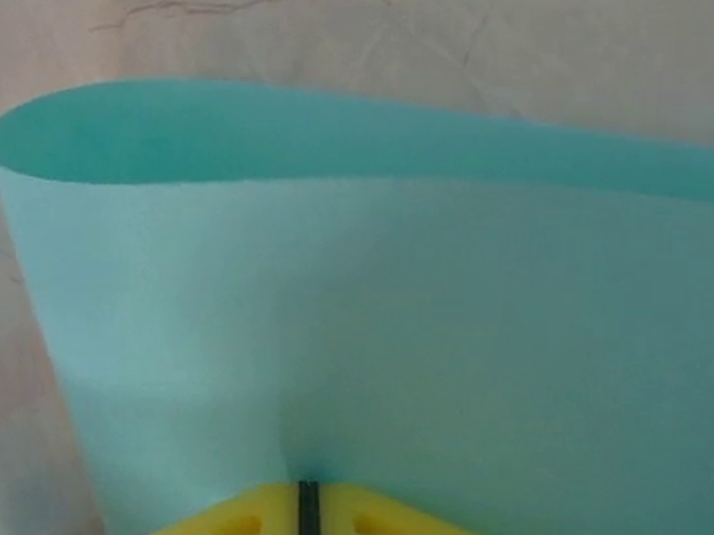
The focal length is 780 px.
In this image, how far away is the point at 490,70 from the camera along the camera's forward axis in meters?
0.074

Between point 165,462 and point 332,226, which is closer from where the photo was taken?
point 332,226

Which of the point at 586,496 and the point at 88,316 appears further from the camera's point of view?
the point at 88,316

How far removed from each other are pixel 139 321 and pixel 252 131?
0.100ft

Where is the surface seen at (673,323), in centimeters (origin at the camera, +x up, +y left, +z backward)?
(-0.5, -2.5, -6.5)

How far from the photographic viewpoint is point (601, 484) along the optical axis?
7.4 cm

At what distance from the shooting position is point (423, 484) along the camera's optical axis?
0.083 meters

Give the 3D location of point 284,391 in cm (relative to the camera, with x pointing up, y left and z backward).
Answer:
(-1.4, 0.8, -8.6)

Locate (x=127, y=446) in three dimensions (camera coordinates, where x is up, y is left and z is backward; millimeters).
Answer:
(-24, 31, -105)

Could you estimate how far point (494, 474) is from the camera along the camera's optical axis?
0.079 metres

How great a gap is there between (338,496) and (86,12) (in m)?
0.073

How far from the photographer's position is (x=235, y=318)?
8.5 centimetres

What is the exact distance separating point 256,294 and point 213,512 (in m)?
0.023

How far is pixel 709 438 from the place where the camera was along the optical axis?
0.068 metres

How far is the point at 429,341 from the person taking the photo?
2.99 inches

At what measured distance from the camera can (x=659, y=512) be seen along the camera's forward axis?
0.072m

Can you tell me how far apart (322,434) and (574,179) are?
0.129 ft

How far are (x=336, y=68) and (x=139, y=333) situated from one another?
40mm

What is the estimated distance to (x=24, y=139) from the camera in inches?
3.75
